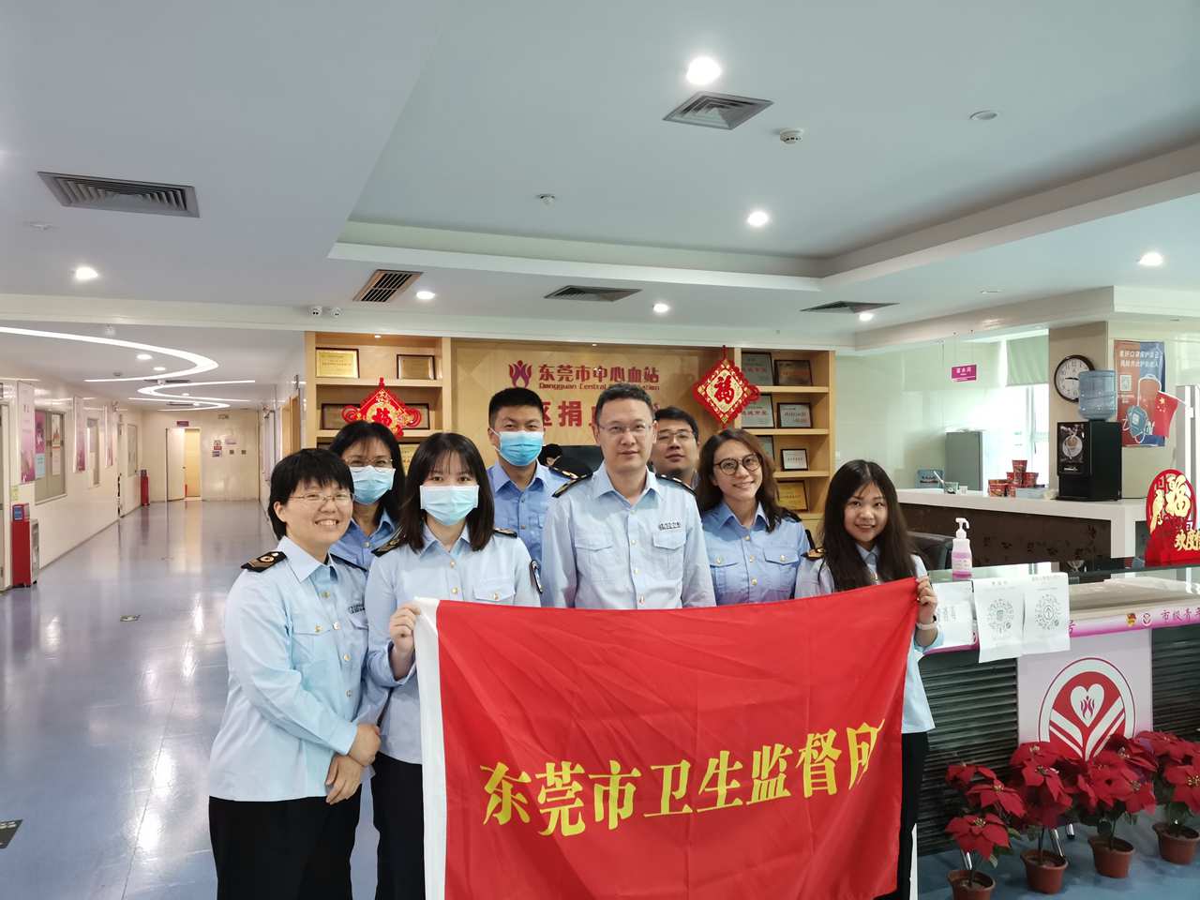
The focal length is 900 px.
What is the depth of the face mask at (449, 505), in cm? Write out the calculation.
Endpoints: (420, 503), (478, 503)
True span: about 13.6 cm
Span in pixels = 478 - 420 = 58 px
Depth = focal length * true span / span in pixels = 900 * 13.6 / 58 = 211.0 cm
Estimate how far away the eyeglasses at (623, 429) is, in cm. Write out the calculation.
Endpoints: (599, 429), (653, 428)
True span: about 14.6 cm
Span in pixels = sqrt((653 - 599)^2 + (429 - 428)^2) = 54 px
Depth = focal length * true span / span in pixels = 900 * 14.6 / 54 = 243.3 cm
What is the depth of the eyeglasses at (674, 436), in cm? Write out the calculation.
Endpoints: (655, 437), (698, 435)
True span: about 14.0 cm
Span in pixels = sqrt((698 - 655)^2 + (437 - 435)^2) = 43 px
Depth = focal length * true span / span in pixels = 900 * 14.0 / 43 = 293.0 cm
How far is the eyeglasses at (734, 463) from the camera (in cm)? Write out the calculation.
Endpoints: (717, 467), (759, 462)
True span: about 12.7 cm
Span in pixels = sqrt((759 - 717)^2 + (467 - 462)^2) = 42 px
Depth = focal length * true span / span in pixels = 900 * 12.7 / 42 = 272.1 cm
